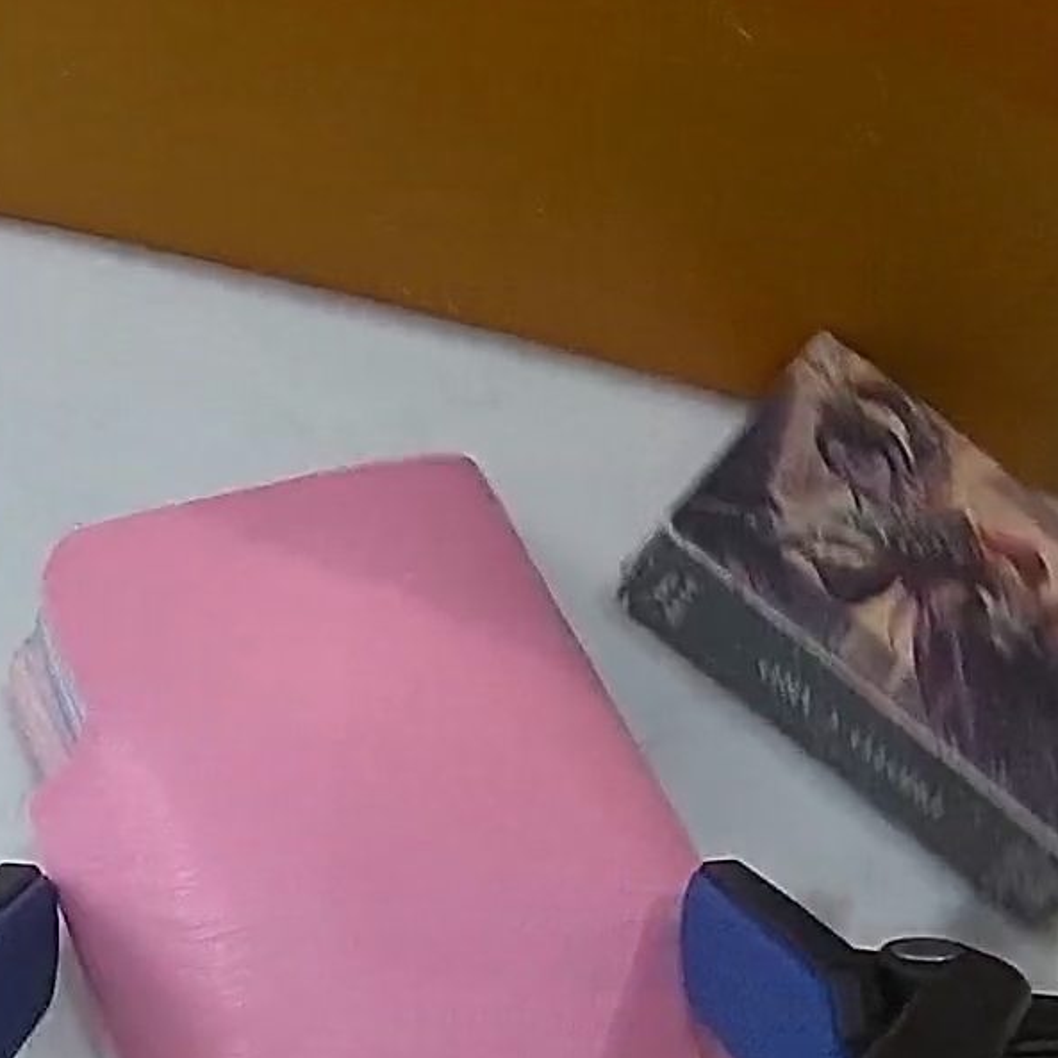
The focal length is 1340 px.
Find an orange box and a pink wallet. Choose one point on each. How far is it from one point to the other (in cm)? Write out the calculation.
Orange box: pixel (555, 97), depth ≈ 18.3 cm
Pink wallet: pixel (359, 810), depth ≈ 15.2 cm
Difference in the image plane ≈ 10.0 cm
Depth difference = 18.3 − 15.2 = 3.1 cm
Straight-line distance = √(difference in the image plane² + depth difference²) = √(10.0² + 3.1²) = 10.5 cm
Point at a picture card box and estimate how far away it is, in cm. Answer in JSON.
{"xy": [930, 614], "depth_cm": 18.4}
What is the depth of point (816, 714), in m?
0.187
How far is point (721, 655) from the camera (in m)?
0.193
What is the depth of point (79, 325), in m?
0.216
